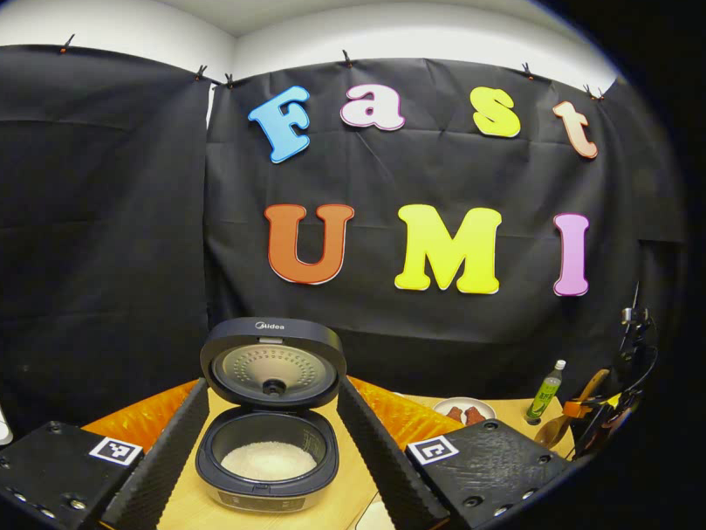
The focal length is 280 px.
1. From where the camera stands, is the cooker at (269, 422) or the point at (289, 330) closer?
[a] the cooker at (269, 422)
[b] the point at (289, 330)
[b]
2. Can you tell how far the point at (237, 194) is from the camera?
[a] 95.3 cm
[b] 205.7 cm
[a]
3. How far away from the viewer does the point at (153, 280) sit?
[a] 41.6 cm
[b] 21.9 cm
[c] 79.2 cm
[c]
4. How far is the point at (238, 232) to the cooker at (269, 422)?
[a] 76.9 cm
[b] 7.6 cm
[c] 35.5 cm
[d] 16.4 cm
[a]
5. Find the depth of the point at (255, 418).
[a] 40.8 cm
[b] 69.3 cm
[a]
